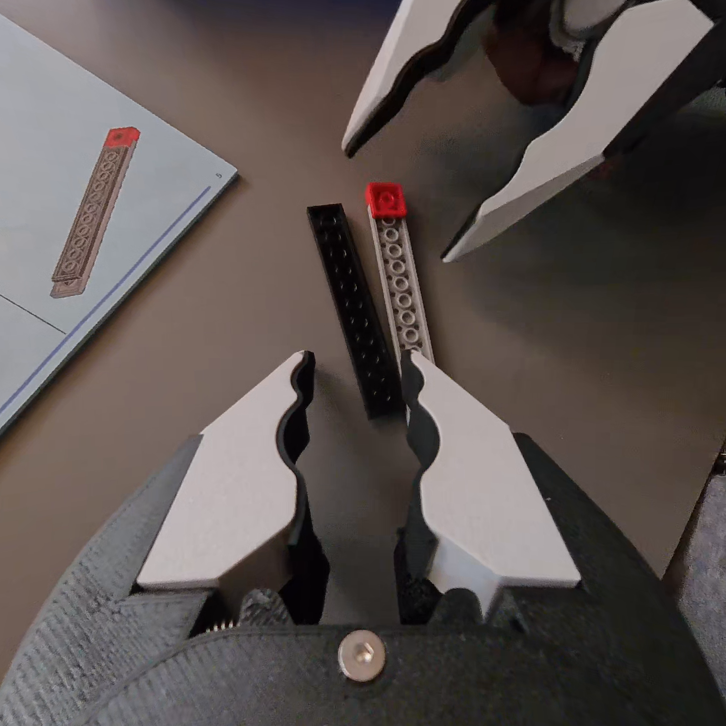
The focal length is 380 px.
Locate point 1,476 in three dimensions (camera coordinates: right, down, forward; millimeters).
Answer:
(-118, 38, 121)

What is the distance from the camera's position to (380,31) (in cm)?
22.4

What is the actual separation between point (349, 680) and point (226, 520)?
36 mm

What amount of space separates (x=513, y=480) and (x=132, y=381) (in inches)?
5.21

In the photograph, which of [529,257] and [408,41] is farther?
[529,257]

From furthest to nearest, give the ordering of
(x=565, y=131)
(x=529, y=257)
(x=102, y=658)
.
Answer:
1. (x=529, y=257)
2. (x=565, y=131)
3. (x=102, y=658)

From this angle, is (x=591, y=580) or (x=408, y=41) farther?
(x=408, y=41)

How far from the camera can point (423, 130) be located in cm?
21.0

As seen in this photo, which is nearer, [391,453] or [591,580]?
[591,580]

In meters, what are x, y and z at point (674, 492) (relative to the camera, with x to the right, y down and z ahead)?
(0.148, 0.063, 0.178)

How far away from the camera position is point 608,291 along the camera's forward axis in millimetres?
206

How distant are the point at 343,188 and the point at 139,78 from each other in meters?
0.099

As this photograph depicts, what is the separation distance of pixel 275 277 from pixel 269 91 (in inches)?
3.81

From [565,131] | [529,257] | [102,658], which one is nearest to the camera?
[102,658]

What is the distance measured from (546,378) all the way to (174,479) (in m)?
0.163

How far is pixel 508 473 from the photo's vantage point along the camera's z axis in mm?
81

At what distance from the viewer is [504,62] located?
0.196 metres

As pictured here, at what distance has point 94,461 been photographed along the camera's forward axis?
12.9cm

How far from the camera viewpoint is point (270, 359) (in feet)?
0.506

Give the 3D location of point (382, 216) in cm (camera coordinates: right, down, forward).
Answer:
(0.9, -6.4, 18.0)

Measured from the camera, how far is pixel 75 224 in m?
0.152

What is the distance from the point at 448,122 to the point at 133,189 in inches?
6.23

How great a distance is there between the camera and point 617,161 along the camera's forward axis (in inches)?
9.36
